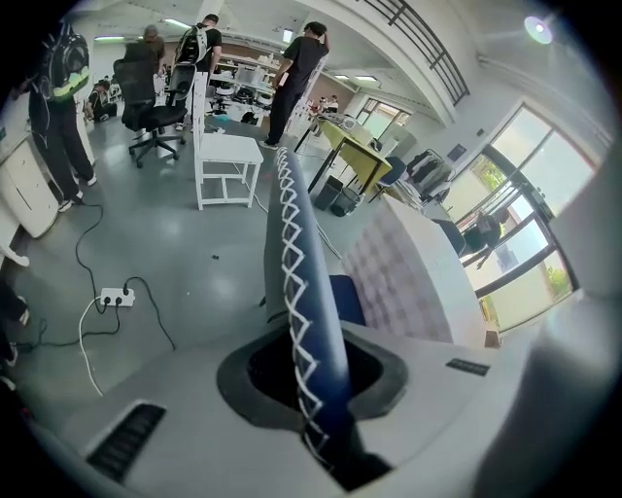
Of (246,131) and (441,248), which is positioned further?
(246,131)

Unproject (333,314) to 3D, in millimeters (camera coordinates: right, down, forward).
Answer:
(11, 33, 69)

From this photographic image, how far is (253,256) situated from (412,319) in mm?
894

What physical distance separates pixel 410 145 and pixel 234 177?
15.137ft

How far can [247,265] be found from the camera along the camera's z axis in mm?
873

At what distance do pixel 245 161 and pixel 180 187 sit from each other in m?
0.681

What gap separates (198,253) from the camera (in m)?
0.765

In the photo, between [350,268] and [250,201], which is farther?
[250,201]

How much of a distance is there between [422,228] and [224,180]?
4.535 ft

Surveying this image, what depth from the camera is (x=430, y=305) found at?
0.296 metres

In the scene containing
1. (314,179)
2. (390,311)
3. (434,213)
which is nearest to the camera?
(390,311)

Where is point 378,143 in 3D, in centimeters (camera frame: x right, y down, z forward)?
(75.5, -117.9, 134.6)

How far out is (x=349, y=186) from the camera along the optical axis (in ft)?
7.251

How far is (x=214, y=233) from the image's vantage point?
87.3 cm

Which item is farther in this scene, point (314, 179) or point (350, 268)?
point (314, 179)

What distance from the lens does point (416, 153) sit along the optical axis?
3072 millimetres

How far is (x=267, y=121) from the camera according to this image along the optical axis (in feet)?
7.783

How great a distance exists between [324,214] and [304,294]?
152.6 cm

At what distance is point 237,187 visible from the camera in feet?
3.909

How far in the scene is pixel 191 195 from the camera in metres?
0.933

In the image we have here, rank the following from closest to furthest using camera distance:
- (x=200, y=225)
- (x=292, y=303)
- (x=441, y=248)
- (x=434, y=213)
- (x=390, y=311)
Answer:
(x=292, y=303) < (x=390, y=311) < (x=441, y=248) < (x=200, y=225) < (x=434, y=213)

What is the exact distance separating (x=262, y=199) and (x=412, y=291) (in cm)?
126.8

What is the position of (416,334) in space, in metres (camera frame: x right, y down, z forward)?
(0.285, 0.231, 0.312)
